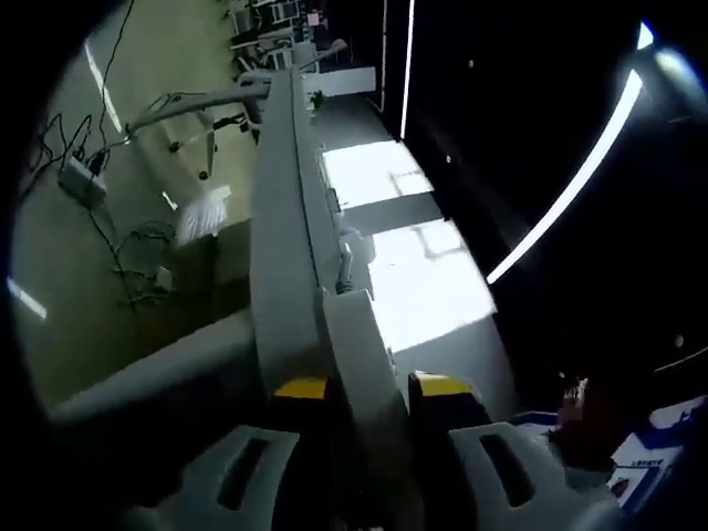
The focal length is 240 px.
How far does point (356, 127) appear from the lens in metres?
4.429

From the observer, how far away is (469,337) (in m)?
2.646

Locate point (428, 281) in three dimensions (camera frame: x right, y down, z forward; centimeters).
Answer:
(80.0, 20.7, 300.6)

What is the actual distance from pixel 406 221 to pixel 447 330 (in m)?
1.665

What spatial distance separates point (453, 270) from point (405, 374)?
1.536 metres

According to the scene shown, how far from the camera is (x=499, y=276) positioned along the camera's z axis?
2678 millimetres

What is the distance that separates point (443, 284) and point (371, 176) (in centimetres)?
225.1

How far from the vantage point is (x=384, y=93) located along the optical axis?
4.264 metres

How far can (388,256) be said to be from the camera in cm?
317.6

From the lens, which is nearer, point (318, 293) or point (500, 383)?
point (318, 293)

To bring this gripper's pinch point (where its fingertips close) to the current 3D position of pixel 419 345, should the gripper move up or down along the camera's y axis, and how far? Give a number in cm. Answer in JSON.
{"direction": "down", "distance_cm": 90.4}

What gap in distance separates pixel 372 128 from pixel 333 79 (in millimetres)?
1564

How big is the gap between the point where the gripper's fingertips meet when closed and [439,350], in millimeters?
2783

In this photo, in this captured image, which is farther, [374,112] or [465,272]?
[374,112]

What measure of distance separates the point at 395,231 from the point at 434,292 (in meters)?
1.044

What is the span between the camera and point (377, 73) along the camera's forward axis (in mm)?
4028

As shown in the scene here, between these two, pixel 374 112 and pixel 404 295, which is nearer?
pixel 404 295

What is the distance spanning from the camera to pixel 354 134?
14.273 feet

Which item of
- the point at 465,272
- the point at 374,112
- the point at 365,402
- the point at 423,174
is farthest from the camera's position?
the point at 374,112

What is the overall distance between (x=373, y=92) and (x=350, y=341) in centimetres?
632.4

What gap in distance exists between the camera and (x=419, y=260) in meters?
3.148

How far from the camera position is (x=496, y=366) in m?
2.462

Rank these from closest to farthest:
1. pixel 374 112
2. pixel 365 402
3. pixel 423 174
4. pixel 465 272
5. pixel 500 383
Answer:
1. pixel 365 402
2. pixel 500 383
3. pixel 465 272
4. pixel 423 174
5. pixel 374 112

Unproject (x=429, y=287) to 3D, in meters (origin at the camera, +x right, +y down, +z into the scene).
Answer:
(0.808, 0.278, 2.974)

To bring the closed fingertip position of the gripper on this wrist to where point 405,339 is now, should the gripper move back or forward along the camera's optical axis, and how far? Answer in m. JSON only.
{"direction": "forward", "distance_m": 2.537}

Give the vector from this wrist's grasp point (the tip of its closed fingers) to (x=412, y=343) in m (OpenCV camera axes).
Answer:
(0.526, 0.876, 2.512)

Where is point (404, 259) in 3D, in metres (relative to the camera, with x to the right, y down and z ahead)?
(0.493, -0.089, 3.155)
